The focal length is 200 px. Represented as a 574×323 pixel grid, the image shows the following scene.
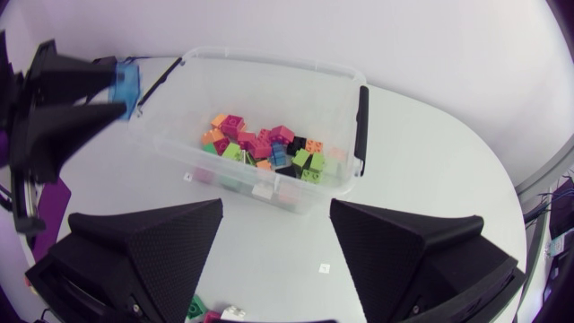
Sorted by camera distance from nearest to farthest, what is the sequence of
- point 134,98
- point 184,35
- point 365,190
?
point 134,98
point 365,190
point 184,35

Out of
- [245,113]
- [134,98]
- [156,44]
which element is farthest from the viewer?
[156,44]

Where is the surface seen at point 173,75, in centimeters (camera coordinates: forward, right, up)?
(26.5, -15.9, 11.4)

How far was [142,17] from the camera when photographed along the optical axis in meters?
0.47

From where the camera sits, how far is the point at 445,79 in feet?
1.29

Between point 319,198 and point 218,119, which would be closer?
point 319,198

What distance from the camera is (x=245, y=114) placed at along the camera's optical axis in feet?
1.25

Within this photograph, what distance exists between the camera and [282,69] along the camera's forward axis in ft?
0.93

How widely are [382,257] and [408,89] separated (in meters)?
0.57

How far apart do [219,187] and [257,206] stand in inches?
3.12

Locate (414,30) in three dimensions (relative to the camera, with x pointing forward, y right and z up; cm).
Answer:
(33.4, 31.8, 28.4)

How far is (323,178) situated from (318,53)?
33.3 cm

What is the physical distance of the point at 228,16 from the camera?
0.45 meters

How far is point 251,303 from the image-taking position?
0.25 meters

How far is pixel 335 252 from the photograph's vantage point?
0.29m

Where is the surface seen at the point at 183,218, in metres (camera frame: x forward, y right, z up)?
(0.069, -0.036, -0.026)

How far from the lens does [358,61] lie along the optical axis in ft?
1.54

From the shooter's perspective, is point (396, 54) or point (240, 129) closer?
point (240, 129)

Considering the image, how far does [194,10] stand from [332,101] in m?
0.48

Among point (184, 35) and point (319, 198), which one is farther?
point (184, 35)

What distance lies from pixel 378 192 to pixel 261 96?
274 millimetres

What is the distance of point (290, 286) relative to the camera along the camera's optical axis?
265 mm

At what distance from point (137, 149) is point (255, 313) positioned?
42.6 cm
